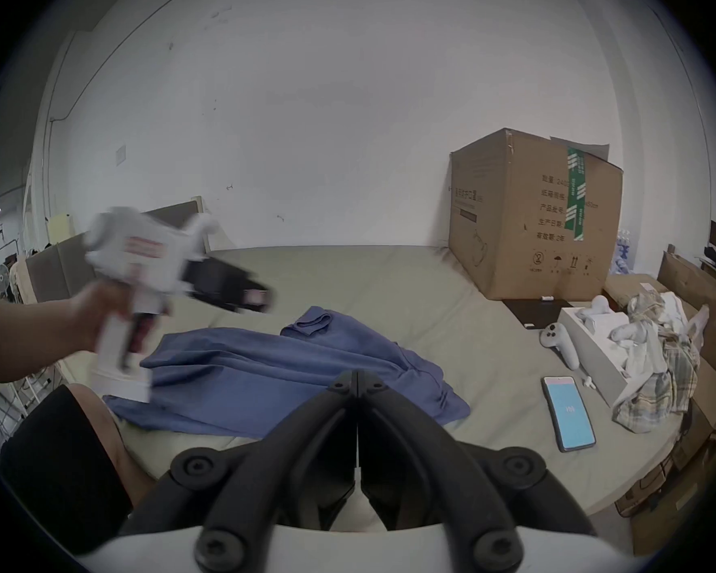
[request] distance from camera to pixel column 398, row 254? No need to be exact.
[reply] Around 41 in.
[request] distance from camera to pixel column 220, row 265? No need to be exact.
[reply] Around 9 in.
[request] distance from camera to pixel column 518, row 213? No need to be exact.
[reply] Around 20 in.
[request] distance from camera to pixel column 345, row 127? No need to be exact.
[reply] Around 39 in.
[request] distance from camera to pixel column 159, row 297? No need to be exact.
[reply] Around 7 in.
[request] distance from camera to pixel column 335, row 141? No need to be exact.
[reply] Around 40 in.
